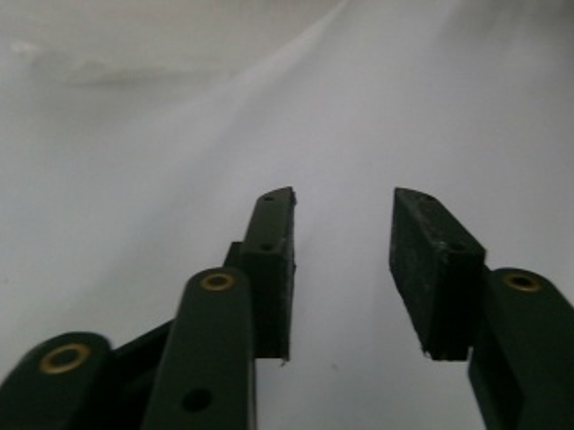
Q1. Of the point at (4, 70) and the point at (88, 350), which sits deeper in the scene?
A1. the point at (4, 70)

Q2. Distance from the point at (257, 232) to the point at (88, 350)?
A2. roughly 3.9 cm

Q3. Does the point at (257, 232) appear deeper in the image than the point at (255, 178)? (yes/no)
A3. no

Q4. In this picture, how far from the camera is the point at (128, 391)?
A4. roughly 6.2 cm

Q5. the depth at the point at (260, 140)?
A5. roughly 15.8 cm

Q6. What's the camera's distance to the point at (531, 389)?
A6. roughly 5.0 cm

